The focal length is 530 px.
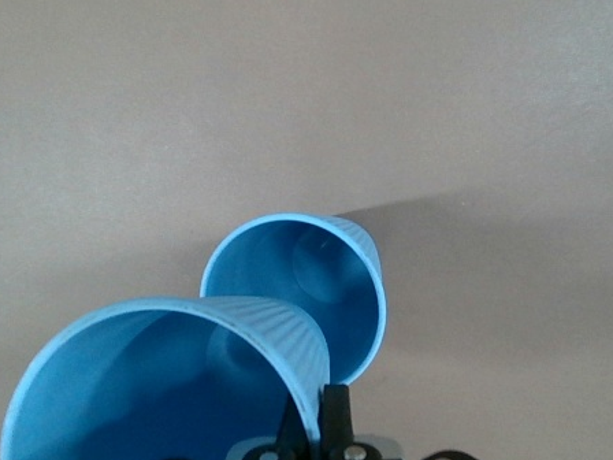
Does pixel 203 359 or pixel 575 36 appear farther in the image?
pixel 575 36

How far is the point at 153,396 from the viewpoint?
0.631ft

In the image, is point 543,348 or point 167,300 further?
point 543,348

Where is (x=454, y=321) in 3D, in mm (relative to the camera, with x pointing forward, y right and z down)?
(318, 91, 56)

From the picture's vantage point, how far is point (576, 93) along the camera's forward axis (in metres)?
0.281

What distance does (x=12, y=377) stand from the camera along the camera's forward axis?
0.397 m

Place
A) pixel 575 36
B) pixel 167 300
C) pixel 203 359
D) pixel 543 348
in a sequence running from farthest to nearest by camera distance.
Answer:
pixel 543 348, pixel 575 36, pixel 203 359, pixel 167 300

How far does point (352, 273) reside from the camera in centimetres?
31.4

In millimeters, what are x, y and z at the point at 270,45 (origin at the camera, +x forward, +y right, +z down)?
(317, -21, -110)

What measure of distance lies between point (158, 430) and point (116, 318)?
2.15 inches

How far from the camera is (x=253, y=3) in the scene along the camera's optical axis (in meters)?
0.315

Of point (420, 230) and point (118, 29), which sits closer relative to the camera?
point (420, 230)

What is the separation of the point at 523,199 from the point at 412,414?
151 millimetres

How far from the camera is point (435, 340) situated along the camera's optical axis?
322 mm

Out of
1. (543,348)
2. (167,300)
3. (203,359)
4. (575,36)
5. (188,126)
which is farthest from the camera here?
(188,126)

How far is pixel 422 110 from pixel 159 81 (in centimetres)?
16.3

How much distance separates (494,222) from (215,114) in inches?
7.14

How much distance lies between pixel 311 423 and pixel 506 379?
225mm

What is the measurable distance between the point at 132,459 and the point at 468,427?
223 millimetres

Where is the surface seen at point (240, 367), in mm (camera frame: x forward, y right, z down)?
(224, -27, 57)

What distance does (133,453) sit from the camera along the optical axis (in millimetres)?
179

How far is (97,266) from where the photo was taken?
0.367 meters

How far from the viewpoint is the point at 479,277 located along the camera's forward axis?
310mm
